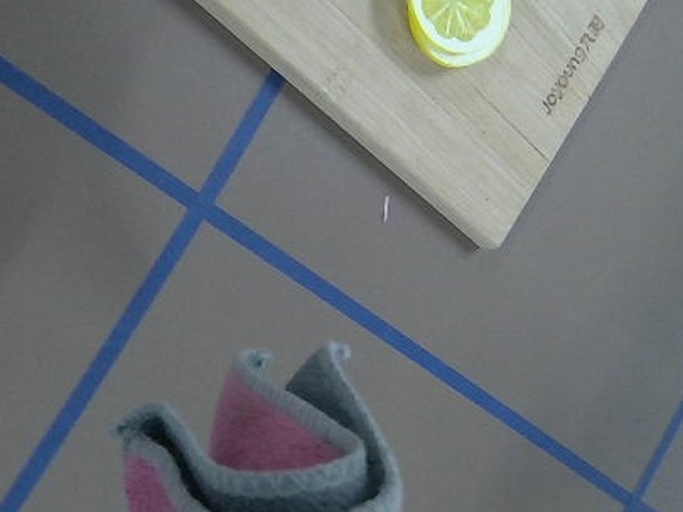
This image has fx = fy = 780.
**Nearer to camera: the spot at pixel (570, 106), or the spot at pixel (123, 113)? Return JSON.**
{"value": "spot at pixel (123, 113)"}

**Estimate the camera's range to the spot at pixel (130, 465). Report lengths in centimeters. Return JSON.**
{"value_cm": 14.6}

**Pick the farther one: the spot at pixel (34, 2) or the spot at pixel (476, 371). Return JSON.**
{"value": "spot at pixel (476, 371)"}

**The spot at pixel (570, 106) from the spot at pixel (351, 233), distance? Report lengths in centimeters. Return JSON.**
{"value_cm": 16.4}

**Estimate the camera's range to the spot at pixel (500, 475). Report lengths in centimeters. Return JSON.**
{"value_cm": 51.4}

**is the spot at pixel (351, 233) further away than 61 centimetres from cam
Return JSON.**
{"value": false}

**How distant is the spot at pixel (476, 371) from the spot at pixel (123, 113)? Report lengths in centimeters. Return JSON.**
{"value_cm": 26.5}

